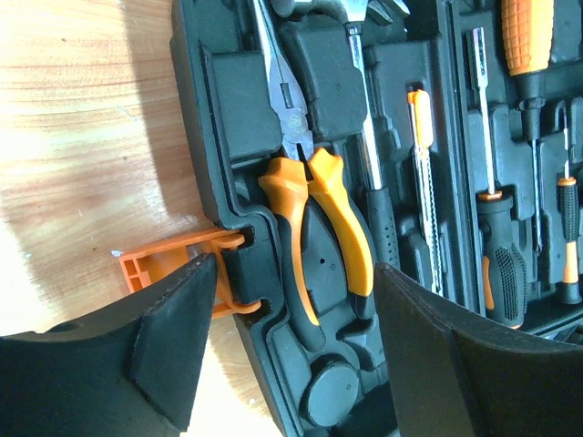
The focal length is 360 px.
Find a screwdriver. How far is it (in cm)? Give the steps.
Pixel: (567, 295)
Edge pixels: (563, 107), (569, 303)
Size in the image = √((569 - 563)² + (303 - 107)²) = 196 px
True size ≈ 14.0 cm
Distance from the camera = focal length · true size / size in the image = 360 · 14.0 / 196 = 25.7 cm
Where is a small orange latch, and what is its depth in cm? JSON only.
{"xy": [148, 263], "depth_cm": 14.0}
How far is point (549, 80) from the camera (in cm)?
21.8
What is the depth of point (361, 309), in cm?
17.7
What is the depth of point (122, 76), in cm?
13.5
